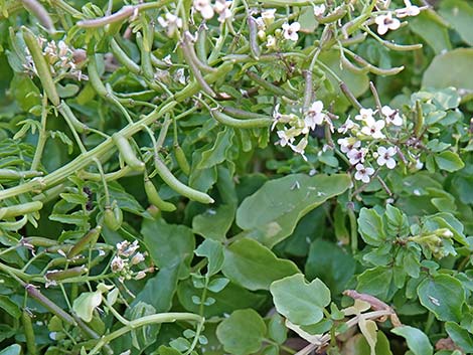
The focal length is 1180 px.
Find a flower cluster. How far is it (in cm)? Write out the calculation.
Location: (369, 140)
Endpoints: (356, 179), (382, 107)
Apparent span = √((382 - 356)² + (179 - 107)²) = 77 px
Real span ≈ 1.7 cm
Depth = focal length · real span / apparent span = 1180 · 1.7 / 77 = 26.1 cm
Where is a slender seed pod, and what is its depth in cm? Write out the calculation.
Location: (41, 66)
Endpoints: (25, 27), (56, 105)
Apparent span = √((56 - 25)² + (105 - 27)²) = 84 px
Real span ≈ 1.8 cm
Depth = focal length · real span / apparent span = 1180 · 1.8 / 84 = 25.3 cm
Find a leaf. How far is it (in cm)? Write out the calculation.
Location: (286, 204)
Endpoints: (241, 227), (347, 175)
Apparent span = √((347 - 241)² + (227 - 175)²) = 118 px
Real span ≈ 3.0 cm
Depth = focal length · real span / apparent span = 1180 · 3.0 / 118 = 30.0 cm
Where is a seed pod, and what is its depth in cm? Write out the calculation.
Location: (240, 122)
Endpoints: (210, 114), (269, 125)
Apparent span = √((269 - 210)² + (125 - 114)²) = 60 px
Real span ≈ 1.3 cm
Depth = focal length · real span / apparent span = 1180 · 1.3 / 60 = 25.6 cm
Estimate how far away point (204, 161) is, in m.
0.279
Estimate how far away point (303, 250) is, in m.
0.312
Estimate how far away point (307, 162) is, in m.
0.303
